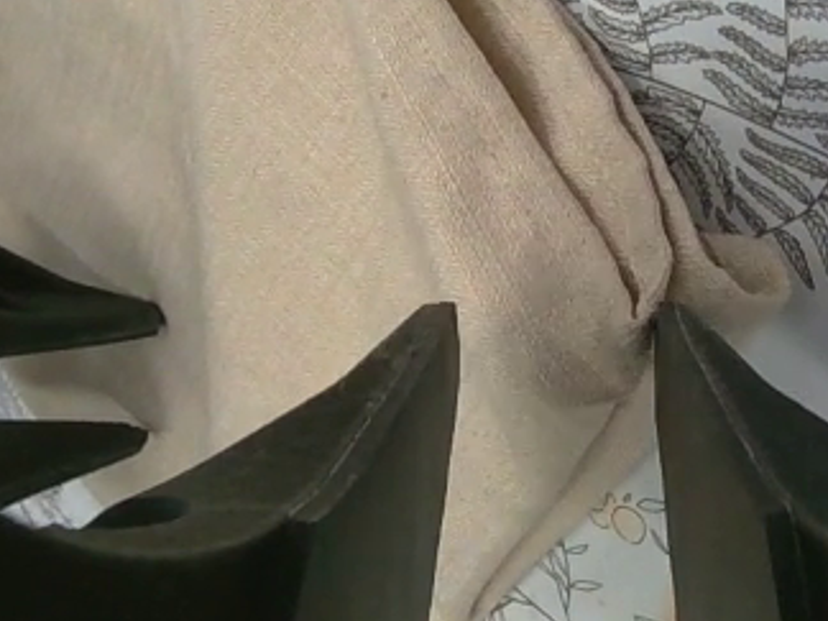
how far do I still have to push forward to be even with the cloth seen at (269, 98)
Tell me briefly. Estimated 79mm.
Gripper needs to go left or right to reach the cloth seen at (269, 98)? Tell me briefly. Left, judging by the image.
